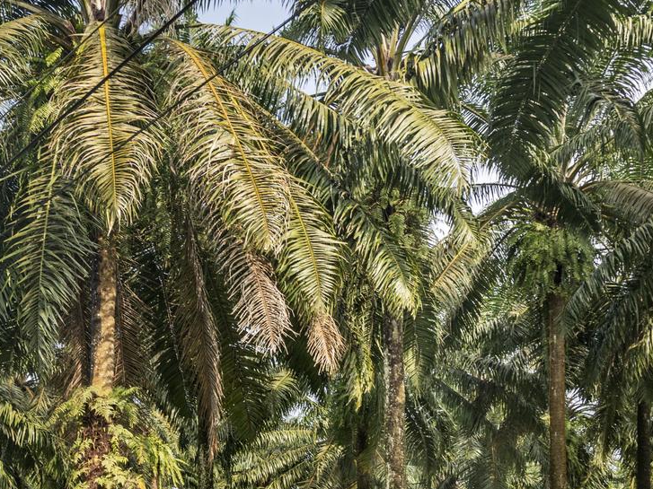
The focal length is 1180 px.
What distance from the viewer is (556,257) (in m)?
24.1

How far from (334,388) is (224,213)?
41.1ft

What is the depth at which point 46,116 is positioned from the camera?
52.6 feet

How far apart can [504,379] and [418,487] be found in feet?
28.8

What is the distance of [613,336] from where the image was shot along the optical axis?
26.0m

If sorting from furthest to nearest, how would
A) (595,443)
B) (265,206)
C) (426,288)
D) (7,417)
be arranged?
1. (595,443)
2. (7,417)
3. (426,288)
4. (265,206)

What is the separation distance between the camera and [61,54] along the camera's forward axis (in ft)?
56.7

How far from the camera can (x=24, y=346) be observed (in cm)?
1928

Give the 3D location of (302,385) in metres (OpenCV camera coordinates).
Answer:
(-0.52, 3.02, 25.30)

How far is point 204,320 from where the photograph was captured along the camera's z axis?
18.3 metres

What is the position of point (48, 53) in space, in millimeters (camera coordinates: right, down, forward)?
(-4221, -2928, 17865)

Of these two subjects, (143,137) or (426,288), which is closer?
(143,137)

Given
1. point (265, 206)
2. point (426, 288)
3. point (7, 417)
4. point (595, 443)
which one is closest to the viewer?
point (265, 206)

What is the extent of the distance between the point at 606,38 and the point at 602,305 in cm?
1300

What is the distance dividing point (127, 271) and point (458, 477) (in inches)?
835

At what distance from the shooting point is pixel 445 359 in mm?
31164

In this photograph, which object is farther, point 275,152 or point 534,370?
point 534,370

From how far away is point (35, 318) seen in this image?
643 inches

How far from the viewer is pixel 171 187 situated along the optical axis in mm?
18153

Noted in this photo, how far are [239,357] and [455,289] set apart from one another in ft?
23.1

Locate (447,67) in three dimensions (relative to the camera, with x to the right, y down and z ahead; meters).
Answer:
(1.82, -2.73, 19.36)

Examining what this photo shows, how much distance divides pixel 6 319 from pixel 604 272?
45.4 ft

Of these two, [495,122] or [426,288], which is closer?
[495,122]
